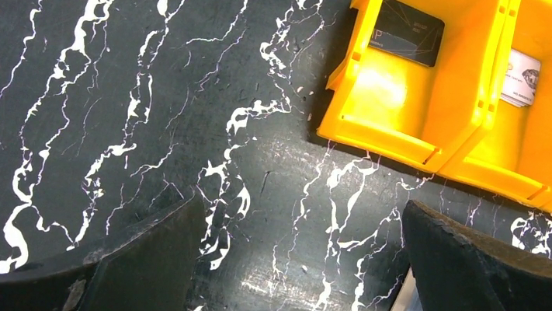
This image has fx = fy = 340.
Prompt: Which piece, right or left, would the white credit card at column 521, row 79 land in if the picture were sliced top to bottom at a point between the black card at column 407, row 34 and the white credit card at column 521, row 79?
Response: right

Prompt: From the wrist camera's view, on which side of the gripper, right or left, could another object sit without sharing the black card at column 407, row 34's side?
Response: left

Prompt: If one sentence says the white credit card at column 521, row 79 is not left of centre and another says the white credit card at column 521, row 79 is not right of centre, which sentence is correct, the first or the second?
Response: the first

